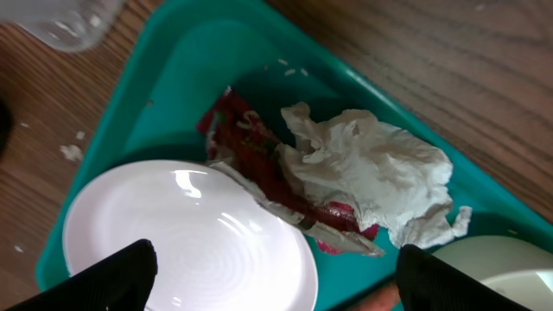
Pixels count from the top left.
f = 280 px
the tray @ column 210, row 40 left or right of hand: Left.
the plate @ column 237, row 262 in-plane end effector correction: Left: 1.2 inches and down: 3.8 inches.
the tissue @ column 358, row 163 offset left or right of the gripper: Right: 1.6 inches.
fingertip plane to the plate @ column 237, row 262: 3.4 inches.
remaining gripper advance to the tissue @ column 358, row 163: 2.1 inches.
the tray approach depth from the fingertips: 4.0 inches.
